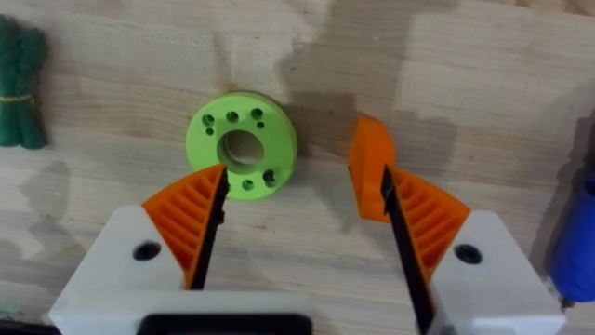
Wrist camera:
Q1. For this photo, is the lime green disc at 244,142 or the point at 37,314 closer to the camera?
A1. the lime green disc at 244,142

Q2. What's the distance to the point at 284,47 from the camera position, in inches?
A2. 10.3 in

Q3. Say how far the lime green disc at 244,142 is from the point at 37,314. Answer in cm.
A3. 31.1 cm

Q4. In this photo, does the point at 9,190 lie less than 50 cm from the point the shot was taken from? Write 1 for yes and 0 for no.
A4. 1

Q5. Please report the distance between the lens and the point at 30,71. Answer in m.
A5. 0.263 m

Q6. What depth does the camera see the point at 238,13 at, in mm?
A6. 253 mm

